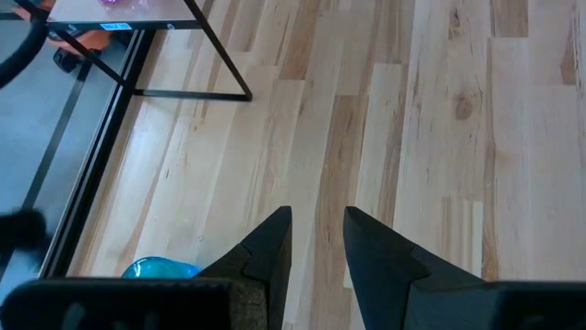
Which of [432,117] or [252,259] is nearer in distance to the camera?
[252,259]

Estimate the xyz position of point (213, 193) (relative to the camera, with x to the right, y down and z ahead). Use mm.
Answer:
(-102, 37, 386)

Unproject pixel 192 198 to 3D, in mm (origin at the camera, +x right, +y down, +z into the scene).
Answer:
(-131, 43, 390)

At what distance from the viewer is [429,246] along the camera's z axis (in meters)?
0.31

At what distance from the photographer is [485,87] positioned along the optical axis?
0.35 meters

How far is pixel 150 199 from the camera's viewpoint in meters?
0.40

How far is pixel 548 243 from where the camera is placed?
286 mm

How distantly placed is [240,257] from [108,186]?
43.9cm

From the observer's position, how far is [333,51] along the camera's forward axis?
0.41 metres

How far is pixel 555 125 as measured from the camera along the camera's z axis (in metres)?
0.32

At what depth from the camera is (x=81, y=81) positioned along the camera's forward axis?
5.749 feet

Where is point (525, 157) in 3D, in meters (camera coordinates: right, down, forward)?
(0.249, -0.008, 0.315)

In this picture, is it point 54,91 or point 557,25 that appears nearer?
point 557,25

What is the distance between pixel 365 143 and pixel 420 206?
95mm

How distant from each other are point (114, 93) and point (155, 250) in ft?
0.83

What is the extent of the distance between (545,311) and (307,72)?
40.1cm

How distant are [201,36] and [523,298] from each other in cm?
52.3

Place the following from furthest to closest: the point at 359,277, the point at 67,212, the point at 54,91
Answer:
the point at 54,91
the point at 67,212
the point at 359,277

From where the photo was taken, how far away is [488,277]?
0.29 meters

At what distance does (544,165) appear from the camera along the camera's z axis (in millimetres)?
308

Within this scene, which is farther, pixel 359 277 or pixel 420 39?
pixel 420 39

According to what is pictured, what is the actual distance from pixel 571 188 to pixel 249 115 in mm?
370

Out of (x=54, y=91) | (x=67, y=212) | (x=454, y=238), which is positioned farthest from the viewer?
(x=54, y=91)
